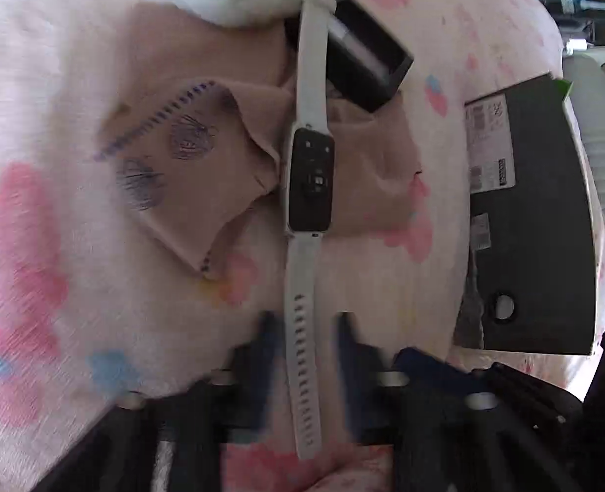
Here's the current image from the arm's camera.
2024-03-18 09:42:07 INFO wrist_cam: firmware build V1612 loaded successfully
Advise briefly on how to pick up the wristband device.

Grip the strap gently, avoiding the sensor.

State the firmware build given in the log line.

The firmware build is V1612.

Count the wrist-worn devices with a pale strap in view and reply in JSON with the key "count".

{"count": 1}

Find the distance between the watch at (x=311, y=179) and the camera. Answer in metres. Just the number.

0.108

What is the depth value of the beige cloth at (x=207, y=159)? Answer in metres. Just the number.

0.088

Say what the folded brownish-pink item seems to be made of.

Soft woven fabric

